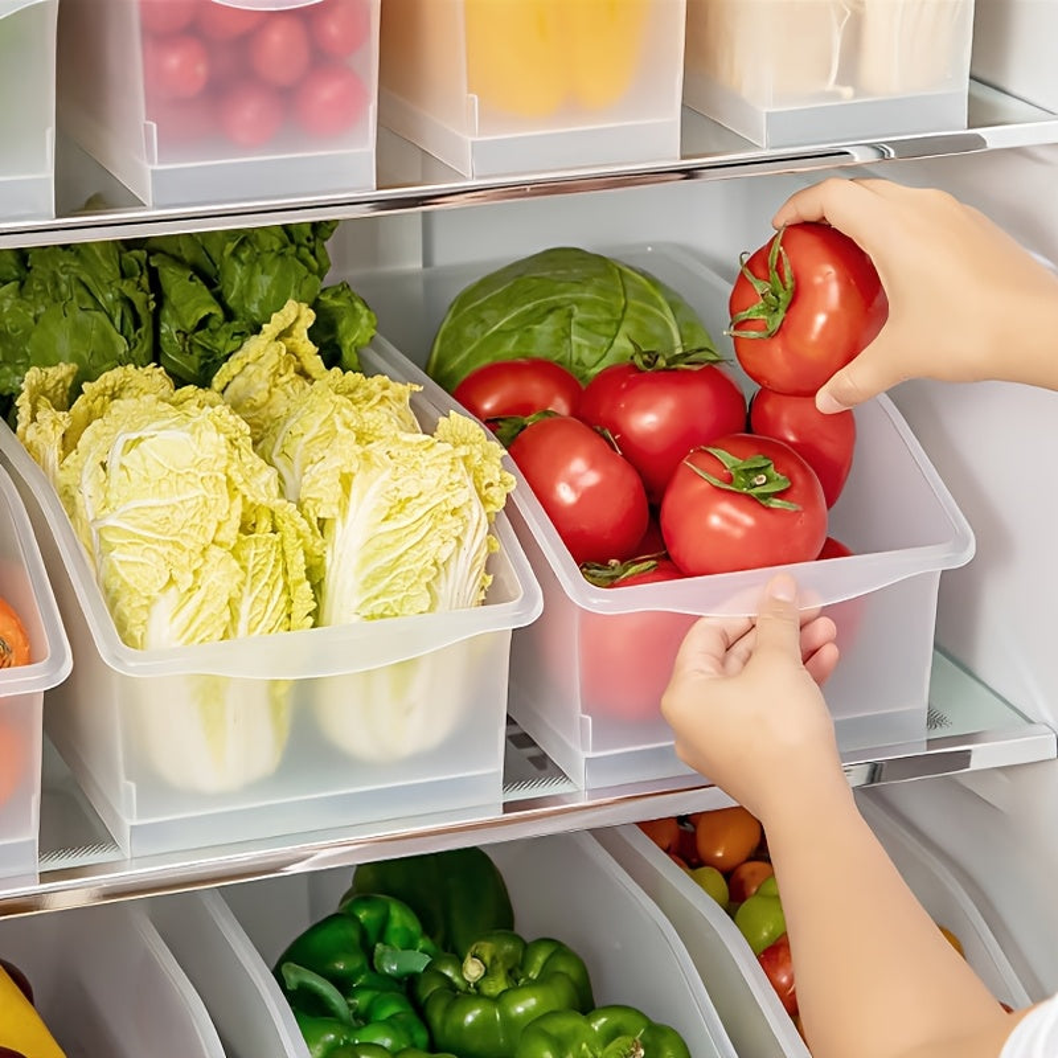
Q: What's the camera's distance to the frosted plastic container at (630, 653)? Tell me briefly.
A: Along the camera's viewing axis, the frosted plastic container at (630, 653) is 1.28 m out.
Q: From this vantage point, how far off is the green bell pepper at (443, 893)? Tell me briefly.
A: The green bell pepper at (443, 893) has a depth from the camera of 1.53 m.
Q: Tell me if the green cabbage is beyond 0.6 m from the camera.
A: Yes.
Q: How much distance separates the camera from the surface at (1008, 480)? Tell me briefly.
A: The depth of the surface at (1008, 480) is 1.36 m.
